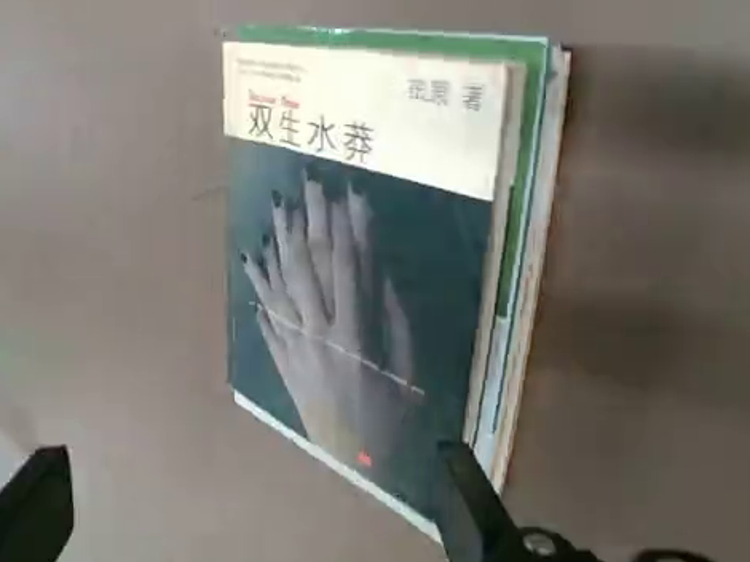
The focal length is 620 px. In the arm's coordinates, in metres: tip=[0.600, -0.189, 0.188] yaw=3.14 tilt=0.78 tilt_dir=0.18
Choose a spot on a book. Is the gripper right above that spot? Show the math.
Book: at (378, 259)
Where the gripper would land: (517, 296)
Gap right in the picture ≈ -0.059 m
Gap up in the picture ≈ 0.009 m
Picture right, in the arm's axes = (cos(yaw), sin(yaw)) = (cos(3.14), sin(3.14)) = (-1.000, 0.002)
Picture up, in the arm's axes = (-sin(yaw), cos(yaw)) = (-0.002, -1.000)
Move = gap right × picture right + gap up × picture up = -0.059 × (-1.000, 0.002) + 0.009 × (-0.002, -1.000) = (0.059, -0.009) m
Target = tip + move = (0.600, -0.189) + (0.059, -0.009) = (0.659, -0.198) m
Distance to move = √(0.059² + (-0.009)²) = 0.060 m
Lined up (within 0.02 m)? 0.060 ≥ 0.02, so no
